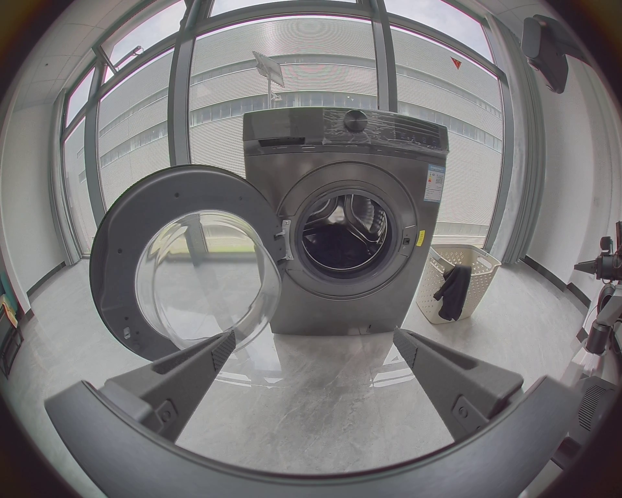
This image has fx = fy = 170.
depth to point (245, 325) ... 13.6 inches.
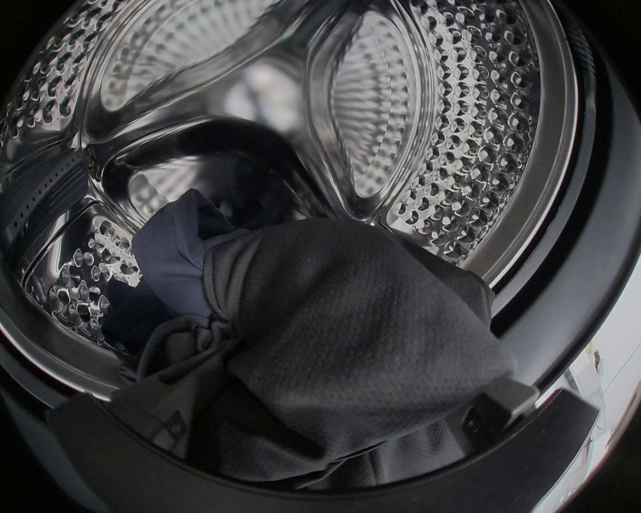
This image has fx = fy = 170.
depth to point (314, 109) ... 6.0 inches.
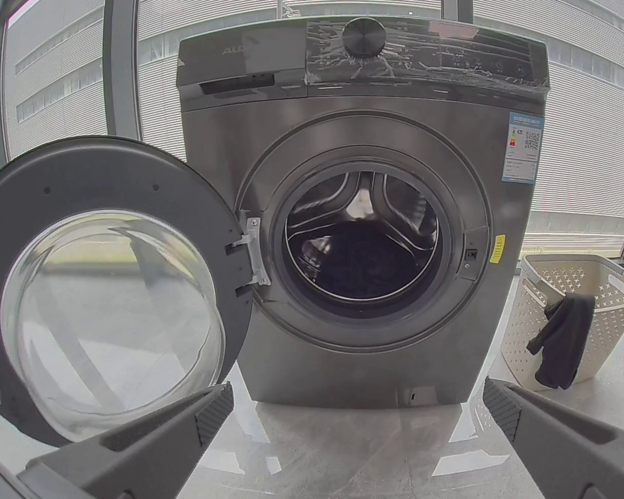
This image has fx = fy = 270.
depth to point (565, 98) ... 32.5 inches.
